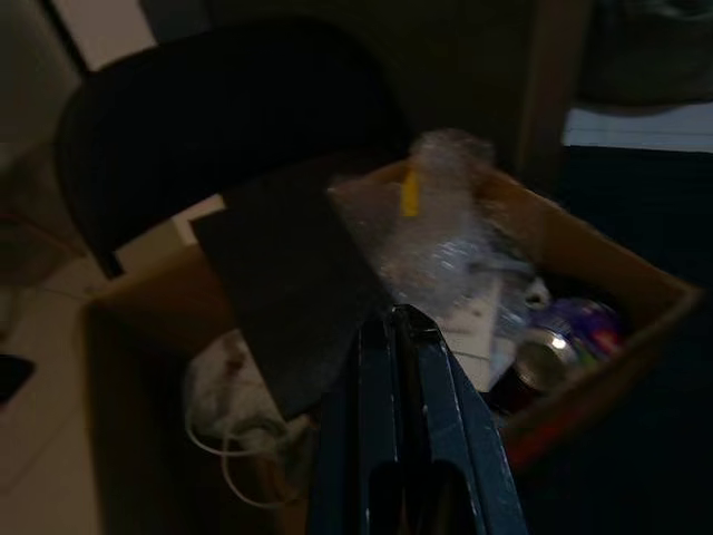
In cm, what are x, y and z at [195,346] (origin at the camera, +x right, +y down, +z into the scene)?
(-19.8, 9.8, 54.3)

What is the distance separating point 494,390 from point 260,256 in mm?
252

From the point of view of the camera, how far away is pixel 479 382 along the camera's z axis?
35.3cm

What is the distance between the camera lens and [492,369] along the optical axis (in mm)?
363

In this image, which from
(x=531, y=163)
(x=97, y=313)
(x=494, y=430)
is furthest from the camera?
(x=531, y=163)

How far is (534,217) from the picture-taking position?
0.487m

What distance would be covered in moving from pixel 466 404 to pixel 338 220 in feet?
1.315

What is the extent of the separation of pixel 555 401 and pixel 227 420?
32.1cm

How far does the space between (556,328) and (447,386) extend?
354mm

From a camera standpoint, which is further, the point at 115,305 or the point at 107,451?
the point at 115,305

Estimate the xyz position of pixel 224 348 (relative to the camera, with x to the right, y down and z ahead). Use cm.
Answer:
(-15.9, 9.8, 53.0)

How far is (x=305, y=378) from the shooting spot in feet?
1.195

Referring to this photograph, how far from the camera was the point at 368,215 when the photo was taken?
50.7 centimetres

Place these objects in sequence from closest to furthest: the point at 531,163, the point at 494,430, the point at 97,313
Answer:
the point at 494,430
the point at 97,313
the point at 531,163

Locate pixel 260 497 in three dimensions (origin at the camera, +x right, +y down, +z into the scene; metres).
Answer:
(-0.095, 0.218, 0.425)

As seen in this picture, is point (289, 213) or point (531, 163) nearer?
point (289, 213)

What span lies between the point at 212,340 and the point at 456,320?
303 mm

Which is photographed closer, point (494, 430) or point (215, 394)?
point (494, 430)

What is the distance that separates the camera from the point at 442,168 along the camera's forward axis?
1.716 ft

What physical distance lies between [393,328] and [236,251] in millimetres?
377

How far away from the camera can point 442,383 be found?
7.6cm

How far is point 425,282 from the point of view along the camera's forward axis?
441 millimetres

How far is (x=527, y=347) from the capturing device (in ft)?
1.278
